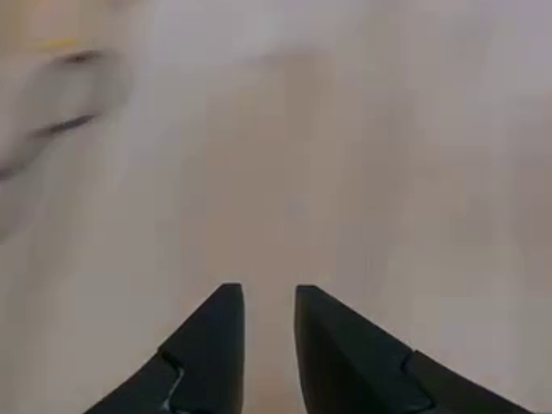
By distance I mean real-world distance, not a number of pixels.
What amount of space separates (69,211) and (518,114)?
201 millimetres

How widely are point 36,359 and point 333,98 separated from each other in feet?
0.522

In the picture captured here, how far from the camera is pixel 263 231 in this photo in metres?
0.207

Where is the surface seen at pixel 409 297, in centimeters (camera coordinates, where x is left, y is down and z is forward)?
(-5.1, 3.5, 20.8)

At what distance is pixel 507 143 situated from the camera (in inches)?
9.55

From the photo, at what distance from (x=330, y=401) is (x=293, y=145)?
14.9 cm

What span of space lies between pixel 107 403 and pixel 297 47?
0.683 feet

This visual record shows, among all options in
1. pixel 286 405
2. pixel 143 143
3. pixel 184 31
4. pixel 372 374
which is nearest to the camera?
pixel 372 374

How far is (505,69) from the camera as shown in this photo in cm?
25.8

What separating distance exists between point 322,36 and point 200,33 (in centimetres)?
5.6

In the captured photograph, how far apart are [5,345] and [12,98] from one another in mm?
99

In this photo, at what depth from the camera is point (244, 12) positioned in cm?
24.4

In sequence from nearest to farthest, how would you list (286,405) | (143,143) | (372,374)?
1. (372,374)
2. (286,405)
3. (143,143)

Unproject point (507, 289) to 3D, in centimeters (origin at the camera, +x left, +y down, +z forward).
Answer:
(-9.1, 3.3, 21.6)

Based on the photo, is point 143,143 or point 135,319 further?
point 143,143

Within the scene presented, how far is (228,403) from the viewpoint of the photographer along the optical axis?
0.208ft

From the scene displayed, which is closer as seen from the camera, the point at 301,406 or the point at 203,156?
the point at 301,406

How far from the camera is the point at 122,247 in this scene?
194 mm

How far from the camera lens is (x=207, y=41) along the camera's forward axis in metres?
0.234

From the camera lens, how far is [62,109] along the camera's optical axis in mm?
210

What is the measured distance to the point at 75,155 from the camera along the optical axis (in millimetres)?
204

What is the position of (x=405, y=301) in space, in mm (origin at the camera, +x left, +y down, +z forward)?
(-49, 36, 207)

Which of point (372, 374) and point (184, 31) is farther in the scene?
point (184, 31)
